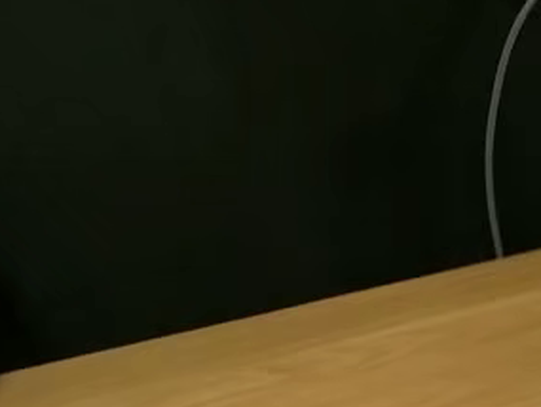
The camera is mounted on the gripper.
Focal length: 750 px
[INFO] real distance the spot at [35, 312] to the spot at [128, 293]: 4.0 in
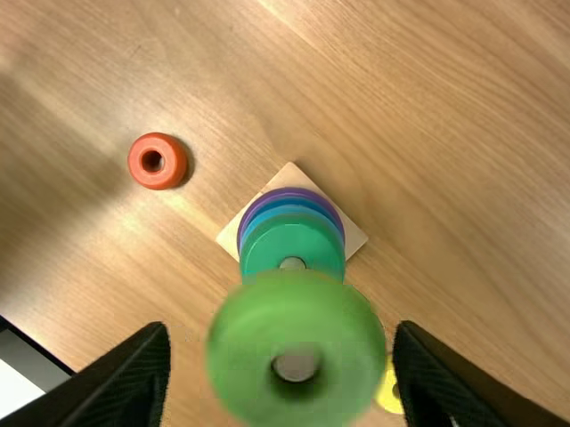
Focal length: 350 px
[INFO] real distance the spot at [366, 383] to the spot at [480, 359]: 10.6 in
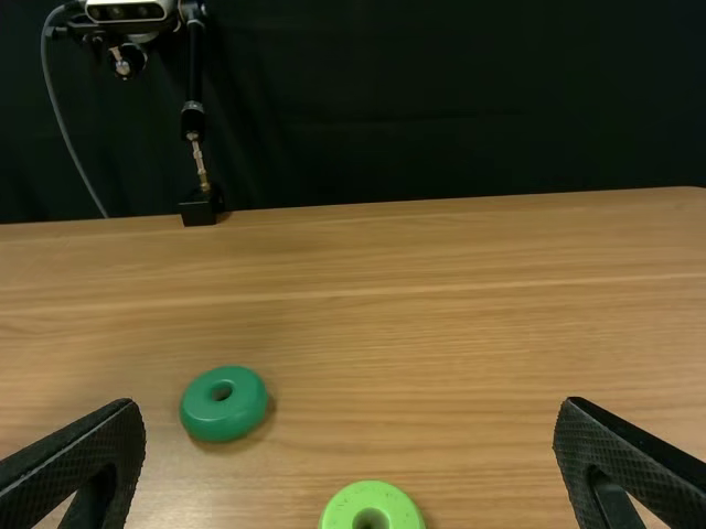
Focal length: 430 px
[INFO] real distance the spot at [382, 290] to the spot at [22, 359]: 12.9 in
